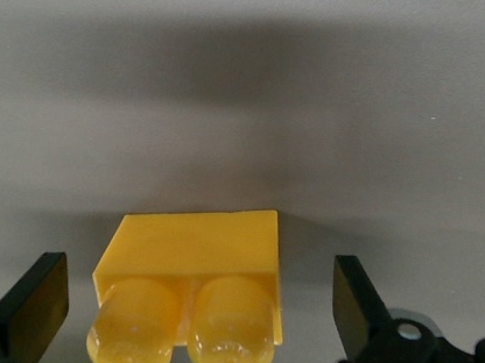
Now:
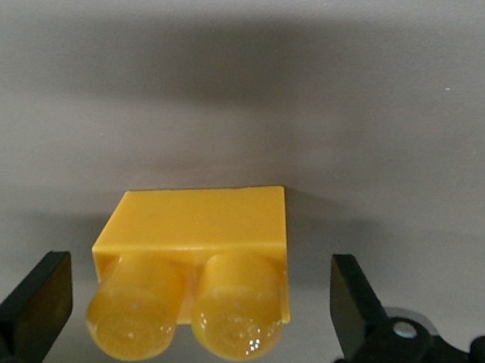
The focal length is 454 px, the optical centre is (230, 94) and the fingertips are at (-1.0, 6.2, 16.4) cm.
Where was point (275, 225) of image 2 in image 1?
[268, 250]
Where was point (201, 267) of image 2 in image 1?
[197, 291]
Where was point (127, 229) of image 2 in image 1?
[126, 254]
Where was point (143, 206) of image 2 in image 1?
[142, 231]
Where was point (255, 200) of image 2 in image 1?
[249, 225]
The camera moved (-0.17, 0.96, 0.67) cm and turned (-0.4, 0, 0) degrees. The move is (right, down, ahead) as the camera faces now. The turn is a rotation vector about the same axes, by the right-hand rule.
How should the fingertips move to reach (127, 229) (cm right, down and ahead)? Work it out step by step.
Same point in image 1: (126, 254)
Lens distortion: small
With the camera's turn undone = (126, 254) rotated by (0.4, 0, 0) degrees = (126, 250)
Shift in y = 250 - 229 = 21 px
Pixels from centre = 250 - 94 = 156 px
Depth = (focal length * move down - pixels from centre * move ahead) / shift = (454 * 0.96 - 156 * 0.67) / 21 = (435.84 - 104.52) / 21 = 331.32 / 21 = 15.8 cm
Right of the camera = (x - centre x) * depth / focal length = (127 - 230) * 15.8 / 454 = -3.6 cm
Down from the camera = (y - centre y) * depth / focal length = (229 - 94) * 15.8 / 454 = 4.7 cm
From the fingertips = (right, down, depth) - fingertips = (-3.6, 4.7, 15.8) - (-1.0, 6.2, 16.4) = (-2.6, -1.5, -0.6) cm
Would the fingertips close on that exact spot? maybe
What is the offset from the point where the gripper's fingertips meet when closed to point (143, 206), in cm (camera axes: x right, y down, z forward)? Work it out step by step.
Same point in image 1: (142, 231)
Lens distortion: small
With the camera's turn undone = (142, 231) rotated by (0.4, 0, 0) degrees = (142, 228)
Shift in y = 228 - 206 = 22 px
Pixels from centre = 228 - 94 = 134 px
Depth = (focal length * move down - pixels from centre * move ahead) / shift = (454 * 0.96 - 134 * 0.67) / 22 = (435.84 - 89.78) / 22 = 346.06 / 22 = 15.7 cm
Right of the camera = (x - centre x) * depth / focal length = (143 - 230) * 15.7 / 454 = -3.0 cm
Down from the camera = (y - centre y) * depth / focal length = (206 - 94) * 15.7 / 454 = 3.9 cm
From the fingertips = (right, down, depth) - fingertips = (-3.0, 3.9, 15.7) - (-1.0, 6.2, 16.4) = (-2.0, -2.3, -0.7) cm
Would the fingertips close on that exact spot? no
